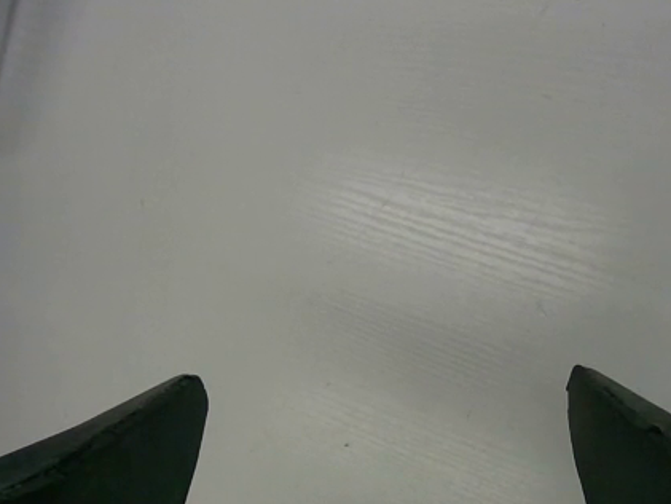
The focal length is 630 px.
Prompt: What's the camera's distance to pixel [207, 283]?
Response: 16.3 in

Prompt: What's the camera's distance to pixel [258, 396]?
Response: 15.2 in

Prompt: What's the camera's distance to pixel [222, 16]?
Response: 16.8 in

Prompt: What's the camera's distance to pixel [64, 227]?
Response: 19.3 in

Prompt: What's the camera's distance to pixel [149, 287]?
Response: 17.4 in

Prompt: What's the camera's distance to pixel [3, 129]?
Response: 21.0 in

